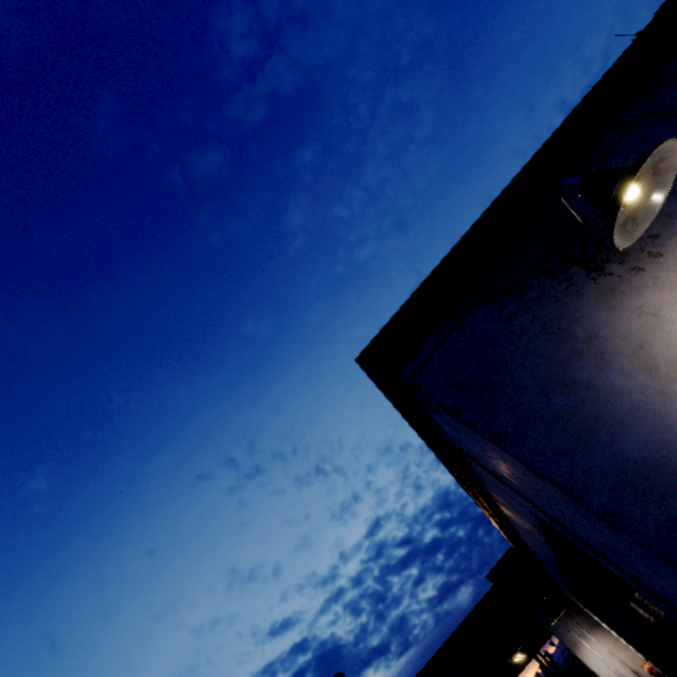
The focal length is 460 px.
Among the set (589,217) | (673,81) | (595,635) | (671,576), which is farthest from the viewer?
(595,635)

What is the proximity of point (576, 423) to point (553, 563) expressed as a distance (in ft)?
15.4

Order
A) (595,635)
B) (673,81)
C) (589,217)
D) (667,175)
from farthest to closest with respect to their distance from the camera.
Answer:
1. (595,635)
2. (673,81)
3. (589,217)
4. (667,175)

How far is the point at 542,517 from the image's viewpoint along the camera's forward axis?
3263 mm

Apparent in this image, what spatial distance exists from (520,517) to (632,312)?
259 cm

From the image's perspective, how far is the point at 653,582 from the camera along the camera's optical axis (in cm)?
232

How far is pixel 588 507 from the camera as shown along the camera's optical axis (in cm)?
204

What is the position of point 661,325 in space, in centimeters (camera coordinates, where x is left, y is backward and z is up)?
(-157, -233, 4)

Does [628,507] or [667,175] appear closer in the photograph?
[628,507]

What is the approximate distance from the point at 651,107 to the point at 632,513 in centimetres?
249

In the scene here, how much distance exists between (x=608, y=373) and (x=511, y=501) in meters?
1.87

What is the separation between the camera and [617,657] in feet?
31.8

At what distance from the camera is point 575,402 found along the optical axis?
231 centimetres

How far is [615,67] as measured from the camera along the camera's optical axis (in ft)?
10.7

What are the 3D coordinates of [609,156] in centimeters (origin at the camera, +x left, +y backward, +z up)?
(-165, -301, 107)

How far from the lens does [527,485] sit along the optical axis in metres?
2.65

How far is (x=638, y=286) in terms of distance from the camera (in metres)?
2.49

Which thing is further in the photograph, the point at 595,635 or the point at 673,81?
the point at 595,635

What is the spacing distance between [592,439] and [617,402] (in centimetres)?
22

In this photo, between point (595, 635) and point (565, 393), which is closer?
point (565, 393)

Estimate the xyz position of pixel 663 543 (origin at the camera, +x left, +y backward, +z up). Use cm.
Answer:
(-132, -186, -85)

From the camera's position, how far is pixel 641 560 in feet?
6.93

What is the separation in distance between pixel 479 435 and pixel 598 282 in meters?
1.05
